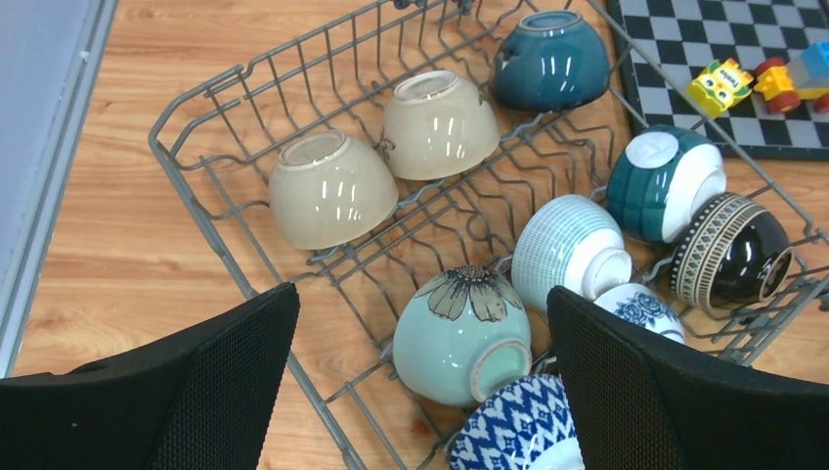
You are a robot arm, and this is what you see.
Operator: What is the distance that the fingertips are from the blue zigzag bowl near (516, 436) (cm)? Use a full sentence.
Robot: The blue zigzag bowl near (516, 436) lies roughly 18.4 cm from the fingertips.
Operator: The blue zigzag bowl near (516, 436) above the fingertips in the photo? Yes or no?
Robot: No.
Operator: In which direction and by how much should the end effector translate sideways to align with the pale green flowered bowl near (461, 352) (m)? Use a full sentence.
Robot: Measured left/right from the fingertips, the pale green flowered bowl near (461, 352) sits 0.028 m to the right.
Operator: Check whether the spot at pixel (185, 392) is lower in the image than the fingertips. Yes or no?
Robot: Yes.
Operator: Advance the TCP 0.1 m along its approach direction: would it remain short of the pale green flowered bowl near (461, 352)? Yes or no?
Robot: No.
